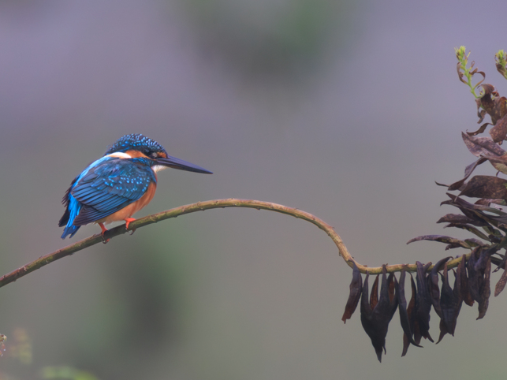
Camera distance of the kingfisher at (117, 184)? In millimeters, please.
509 millimeters
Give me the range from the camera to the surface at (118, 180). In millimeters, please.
511 millimeters
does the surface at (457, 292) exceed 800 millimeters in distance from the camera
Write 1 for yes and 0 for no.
0
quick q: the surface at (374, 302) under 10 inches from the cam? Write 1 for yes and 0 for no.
0
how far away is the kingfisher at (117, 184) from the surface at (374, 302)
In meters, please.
0.21 meters
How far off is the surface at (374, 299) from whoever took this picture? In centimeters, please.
45 centimeters
